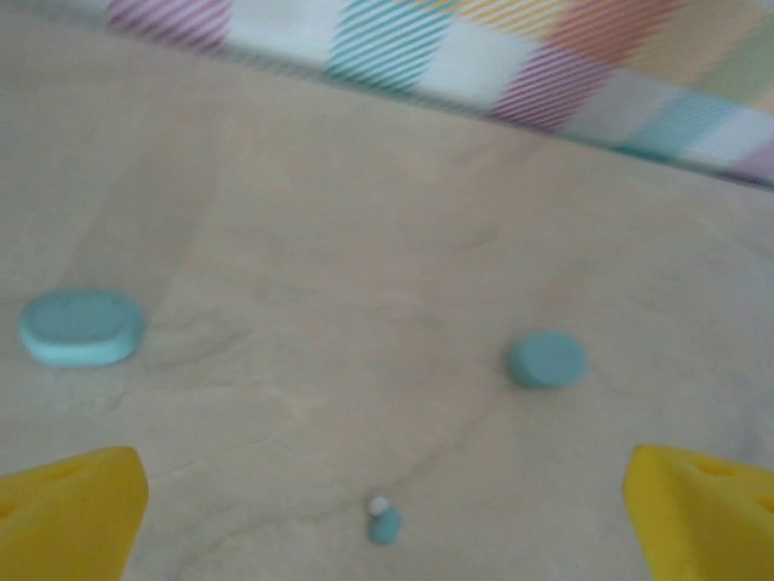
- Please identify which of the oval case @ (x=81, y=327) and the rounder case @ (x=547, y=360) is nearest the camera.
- That's the oval case.
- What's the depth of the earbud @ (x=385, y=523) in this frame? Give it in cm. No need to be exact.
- It's roughly 29 centimeters from the lens.
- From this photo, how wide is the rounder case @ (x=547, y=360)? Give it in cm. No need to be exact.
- roughly 4 centimeters
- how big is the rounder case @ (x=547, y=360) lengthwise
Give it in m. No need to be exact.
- close to 0.06 meters
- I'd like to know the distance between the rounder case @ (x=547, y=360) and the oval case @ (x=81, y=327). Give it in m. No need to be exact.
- That's roughly 0.31 meters.
